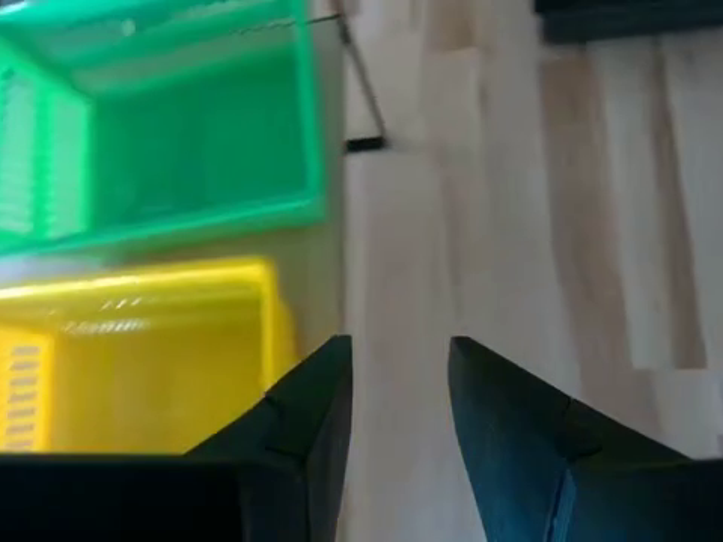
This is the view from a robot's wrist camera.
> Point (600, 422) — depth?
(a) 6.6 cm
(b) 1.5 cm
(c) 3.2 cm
(a)
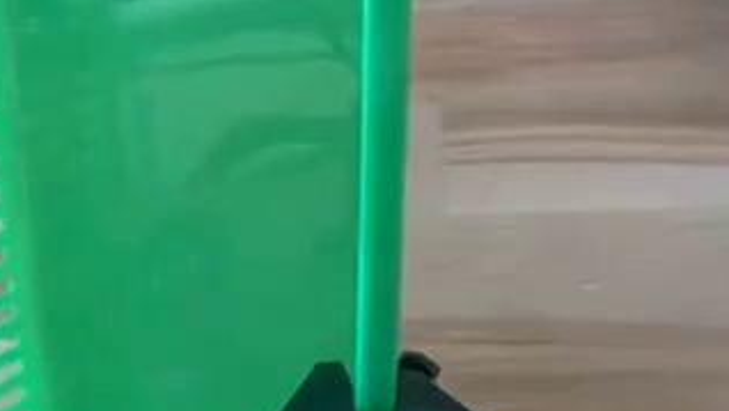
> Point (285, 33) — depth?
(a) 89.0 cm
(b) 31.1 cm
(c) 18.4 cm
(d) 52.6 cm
(c)
